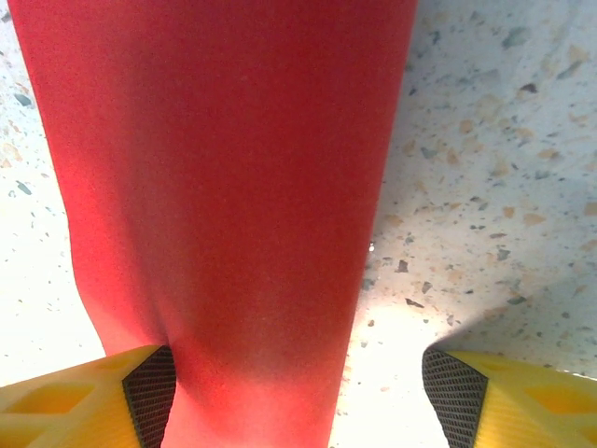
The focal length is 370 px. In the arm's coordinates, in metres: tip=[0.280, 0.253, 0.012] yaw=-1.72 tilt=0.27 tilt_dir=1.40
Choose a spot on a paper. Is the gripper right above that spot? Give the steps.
Paper: pixel (233, 168)
Spot straight below the gripper: (305, 363)
Offset right in the image ≈ -0.014 m
Offset up in the image ≈ 0.051 m
Image right, in the arm's axes = (cos(yaw), sin(yaw)) = (cos(-1.72), sin(-1.72)) = (-0.149, -0.989)
Image up, in the arm's axes = (-sin(yaw), cos(yaw)) = (0.989, -0.149)
Move = offset right * image right + offset up * image up = -0.014 * (-0.149, -0.989) + 0.051 * (0.989, -0.149) = (0.053, 0.006) m
Goal = tip + move = (0.280, 0.253) + (0.053, 0.006) = (0.333, 0.259) m
Length of the move = sqrt(0.053^2 + 0.006^2) = 0.053 m
Lined up (within 0.02 m)? 0.053 >= 0.02, so no
